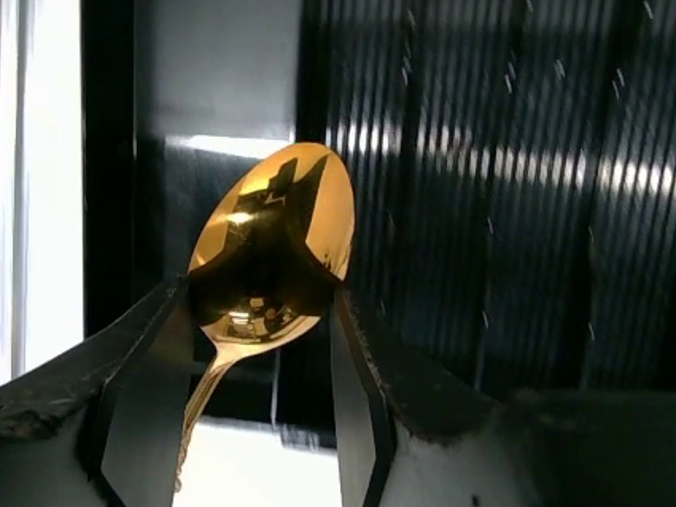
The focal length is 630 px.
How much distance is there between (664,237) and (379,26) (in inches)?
6.03

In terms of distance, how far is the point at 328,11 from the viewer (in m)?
0.269

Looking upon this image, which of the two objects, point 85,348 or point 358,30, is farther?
point 358,30

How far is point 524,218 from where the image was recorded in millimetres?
284

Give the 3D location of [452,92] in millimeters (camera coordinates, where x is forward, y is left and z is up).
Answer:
(273, -49, 70)

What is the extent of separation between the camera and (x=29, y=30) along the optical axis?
29.2 centimetres

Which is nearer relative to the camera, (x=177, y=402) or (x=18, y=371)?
(x=177, y=402)

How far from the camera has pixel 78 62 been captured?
24.5 centimetres

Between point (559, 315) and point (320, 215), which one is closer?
point (320, 215)

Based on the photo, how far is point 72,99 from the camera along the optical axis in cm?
29.7

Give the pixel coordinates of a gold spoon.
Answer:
(266, 236)

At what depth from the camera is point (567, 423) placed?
35mm

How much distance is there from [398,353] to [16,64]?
283 mm

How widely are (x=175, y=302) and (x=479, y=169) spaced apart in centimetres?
18.8

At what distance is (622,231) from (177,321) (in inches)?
8.76

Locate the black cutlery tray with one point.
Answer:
(541, 78)

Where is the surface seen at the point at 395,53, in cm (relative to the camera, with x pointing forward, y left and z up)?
(27.1, -2.5, 8.7)

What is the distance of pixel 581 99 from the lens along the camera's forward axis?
269mm

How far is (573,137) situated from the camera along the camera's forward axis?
0.273 meters
